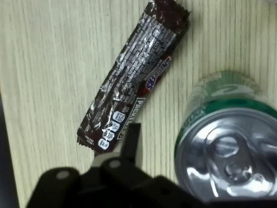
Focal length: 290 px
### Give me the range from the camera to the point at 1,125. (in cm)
The depth is 59.7 centimetres.

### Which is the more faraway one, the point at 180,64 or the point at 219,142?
My answer is the point at 180,64.

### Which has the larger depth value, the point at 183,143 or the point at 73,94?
The point at 73,94, I'd say.

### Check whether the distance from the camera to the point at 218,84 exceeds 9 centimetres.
yes

